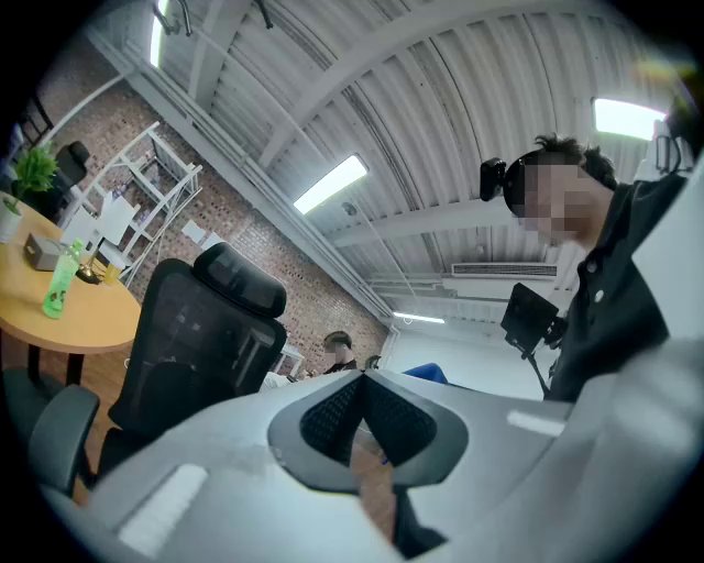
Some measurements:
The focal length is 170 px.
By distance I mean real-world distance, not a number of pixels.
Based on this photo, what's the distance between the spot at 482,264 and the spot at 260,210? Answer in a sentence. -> In the real scene, the spot at 482,264 and the spot at 260,210 are separated by 3.46 metres, point to point.
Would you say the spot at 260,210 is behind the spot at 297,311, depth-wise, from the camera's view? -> No.
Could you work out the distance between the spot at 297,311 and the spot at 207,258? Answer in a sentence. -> A straight line from the spot at 297,311 to the spot at 207,258 would be 2.71 metres long.
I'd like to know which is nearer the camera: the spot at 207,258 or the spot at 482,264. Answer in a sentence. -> Comparing how far the spot at 207,258 and the spot at 482,264 are from the camera, the nearer is the spot at 207,258.
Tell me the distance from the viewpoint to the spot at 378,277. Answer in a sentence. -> The spot at 378,277 sits 3.50 metres from the camera.
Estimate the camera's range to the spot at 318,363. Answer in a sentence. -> The distance between the camera and the spot at 318,363 comes out to 3.35 metres.
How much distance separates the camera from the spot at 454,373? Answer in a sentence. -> The distance between the lens and the spot at 454,373 is 3.36 metres.
